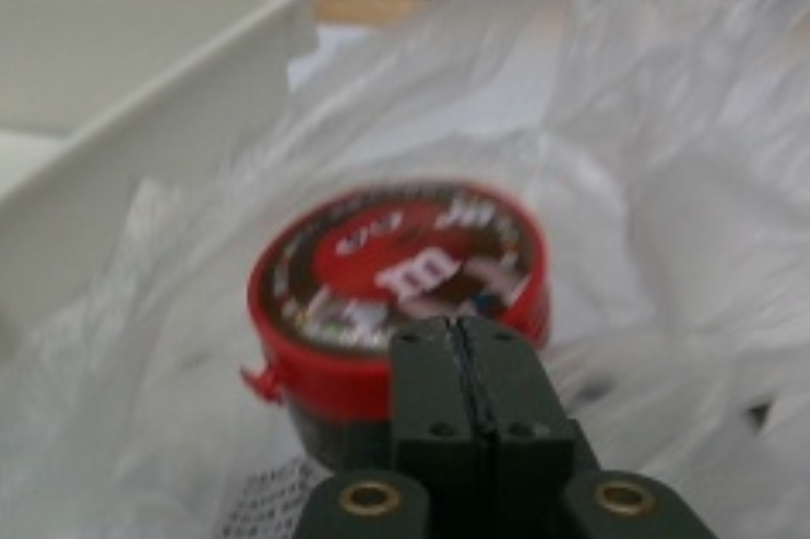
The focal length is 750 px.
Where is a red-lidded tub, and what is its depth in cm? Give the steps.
Pixel: (399, 283)
Opposite edges: (255, 391), (526, 210)
Apparent size = sqrt((526 - 255)^2 + (391 - 210)^2) = 326 px
Actual size: about 7.0 cm
Depth = focal length * actual size / apparent size = 750 * 7.0 / 326 = 16.1 cm
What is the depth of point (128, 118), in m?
0.227
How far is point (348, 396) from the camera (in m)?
0.145
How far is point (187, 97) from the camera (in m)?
0.248
